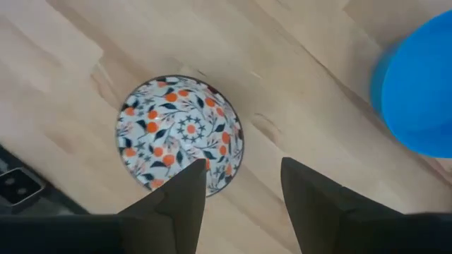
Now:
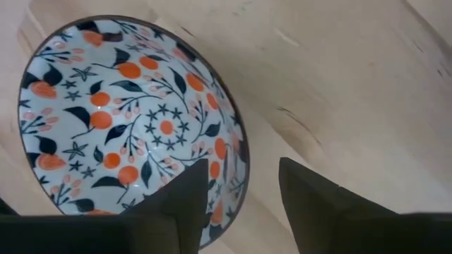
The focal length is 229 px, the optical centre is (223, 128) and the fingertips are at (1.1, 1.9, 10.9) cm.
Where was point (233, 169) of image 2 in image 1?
[235, 146]
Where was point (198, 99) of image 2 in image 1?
[211, 111]
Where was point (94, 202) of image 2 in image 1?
[153, 175]
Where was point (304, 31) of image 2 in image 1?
[265, 71]
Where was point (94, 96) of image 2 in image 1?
[150, 113]
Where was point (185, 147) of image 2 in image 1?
[203, 139]
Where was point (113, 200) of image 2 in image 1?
[163, 174]
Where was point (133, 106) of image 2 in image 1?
[170, 117]
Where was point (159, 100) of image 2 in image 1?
[187, 113]
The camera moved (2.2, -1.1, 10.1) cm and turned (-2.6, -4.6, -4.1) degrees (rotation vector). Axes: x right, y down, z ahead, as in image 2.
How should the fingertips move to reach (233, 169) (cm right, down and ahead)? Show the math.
In image 1: (235, 146)
Lens distortion: small
With the camera's turn undone = (235, 146) rotated by (2.6, 4.6, 4.1) degrees = (253, 137)
Shift in y = 137 - 169 = -32 px
Pixels from centre = 137 - 128 = 9 px
Depth = (focal length · move down - pixels from centre · move ahead) / shift = (229 · (-1.1) - 9 · 10.1) / (-32) = (-251.9 - 90.9) / (-32) = -342.8 / (-32) = 10.7 cm
Right of the camera = (x - centre x) · depth / focal length = (233 - 223) · 10.7 / 229 = 0.5 cm
Down from the camera = (y - centre y) · depth / focal length = (169 - 128) · 10.7 / 229 = 1.9 cm
From the fingertips = (right, down, depth) - fingertips = (0.5, 1.9, 10.7) - (1.1, 1.9, 10.9) = (-0.6, 0.0, -0.2) cm
Between the fingers? yes
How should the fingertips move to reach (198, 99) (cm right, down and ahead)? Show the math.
In image 1: (211, 111)
Lens distortion: small
With the camera's turn undone = (211, 111) rotated by (2.6, 4.6, 4.1) degrees = (231, 100)
Shift in x = 231 - 198 = 33 px
Pixels from centre = 231 - 223 = 8 px
Depth = (focal length · move right - pixels from centre · move ahead) / shift = (229 · 2.2 - 8 · 10.1) / 33 = (503.8 - 80.8) / 33 = 423 / 33 = 12.8 cm
Right of the camera = (x - centre x) · depth / focal length = (198 - 223) · 12.8 / 229 = -1.4 cm
Down from the camera = (y - centre y) · depth / focal length = (99 - 128) · 12.8 / 229 = -1.6 cm
From the fingertips = (right, down, depth) - fingertips = (-1.4, -1.6, 12.8) - (1.1, 1.9, 10.9) = (-2.5, -3.5, 1.9) cm
Between the fingers? no
